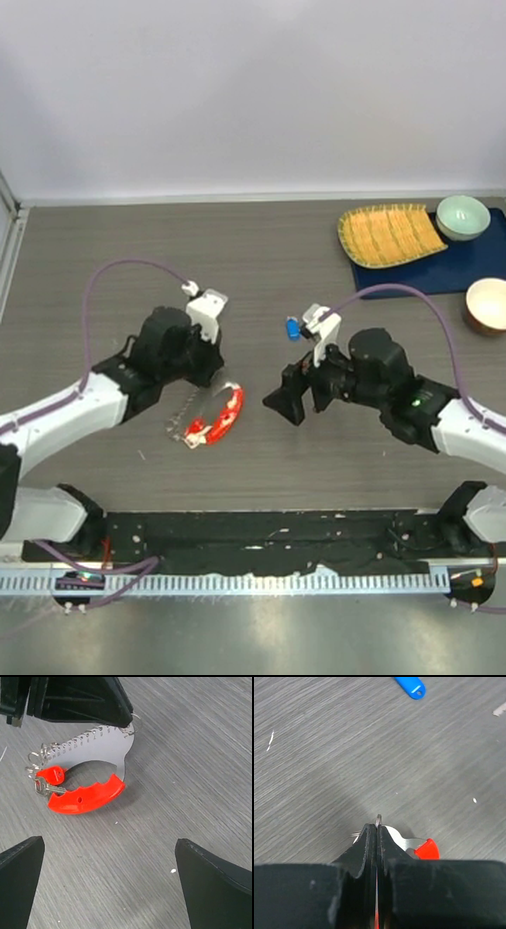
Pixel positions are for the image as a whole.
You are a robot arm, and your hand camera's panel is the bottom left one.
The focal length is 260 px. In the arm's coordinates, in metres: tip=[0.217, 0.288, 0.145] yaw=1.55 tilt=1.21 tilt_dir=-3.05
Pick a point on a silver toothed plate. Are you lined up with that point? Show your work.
Silver toothed plate: at (92, 751)
Going straight down, the gripper lands at: (142, 868)
Offset right in the picture ≈ -0.055 m
Offset up in the picture ≈ 0.138 m
Picture right, in the arm's axes = (cos(yaw), sin(yaw)) = (cos(1.55), sin(1.55)) = (0.021, 1.000)
Picture up, in the arm's axes = (-sin(yaw), cos(yaw)) = (-1.000, 0.021)
Move = offset right × picture right + offset up × picture up = -0.055 × (0.021, 1.000) + 0.138 × (-1.000, 0.021) = (-0.139, -0.052) m
Goal = tip + move = (0.217, 0.288) + (-0.139, -0.052) = (0.078, 0.236) m
Length of the move = √((-0.139)² + (-0.052)²) = 0.148 m
Lined up (within 0.02 m)? 0.148 ≥ 0.02, so no
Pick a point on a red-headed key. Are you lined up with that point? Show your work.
Red-headed key: at (52, 774)
Going straight down, the gripper lands at: (142, 868)
Offset right in the picture ≈ -0.104 m
Offset up in the picture ≈ 0.111 m
Picture right, in the arm's axes = (cos(yaw), sin(yaw)) = (cos(1.55), sin(1.55)) = (0.021, 1.000)
Picture up, in the arm's axes = (-sin(yaw), cos(yaw)) = (-1.000, 0.021)
Move = offset right × picture right + offset up × picture up = -0.104 × (0.021, 1.000) + 0.111 × (-1.000, 0.021) = (-0.113, -0.102) m
Goal = tip + move = (0.217, 0.288) + (-0.113, -0.102) = (0.104, 0.186) m
Length of the move = √((-0.113)² + (-0.102)²) = 0.152 m
Lined up (within 0.02 m)? 0.152 ≥ 0.02, so no
